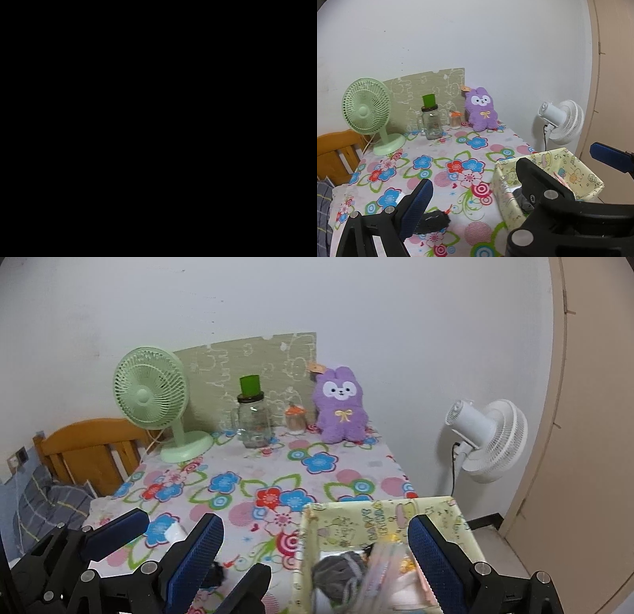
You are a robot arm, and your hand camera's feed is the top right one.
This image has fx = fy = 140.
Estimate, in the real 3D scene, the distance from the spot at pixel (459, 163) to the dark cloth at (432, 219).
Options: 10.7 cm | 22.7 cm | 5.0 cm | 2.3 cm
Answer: 22.7 cm
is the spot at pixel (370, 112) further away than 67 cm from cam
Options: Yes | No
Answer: No
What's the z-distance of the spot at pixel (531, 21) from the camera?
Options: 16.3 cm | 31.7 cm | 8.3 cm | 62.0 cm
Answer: 62.0 cm
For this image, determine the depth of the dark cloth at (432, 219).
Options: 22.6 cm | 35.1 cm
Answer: 22.6 cm
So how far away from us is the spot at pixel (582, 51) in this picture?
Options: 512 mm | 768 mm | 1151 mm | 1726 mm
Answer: 768 mm
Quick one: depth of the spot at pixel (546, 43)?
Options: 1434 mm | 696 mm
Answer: 696 mm
